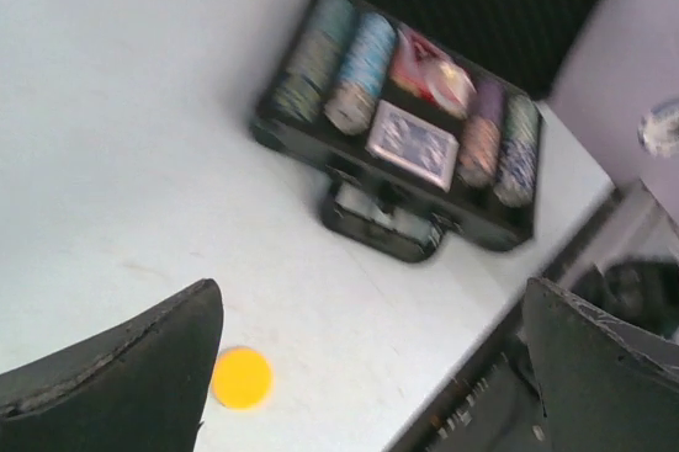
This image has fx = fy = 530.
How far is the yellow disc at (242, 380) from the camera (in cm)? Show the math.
True span ≈ 5.4 cm
Edges: (242, 346), (242, 411)
Span in pixels = 411 − 346 = 65 px
Depth = focal length × true span ÷ span in pixels = 530 × 5.4 ÷ 65 = 44.0 cm
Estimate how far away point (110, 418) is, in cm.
8.6
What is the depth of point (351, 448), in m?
0.463
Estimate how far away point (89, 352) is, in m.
0.092
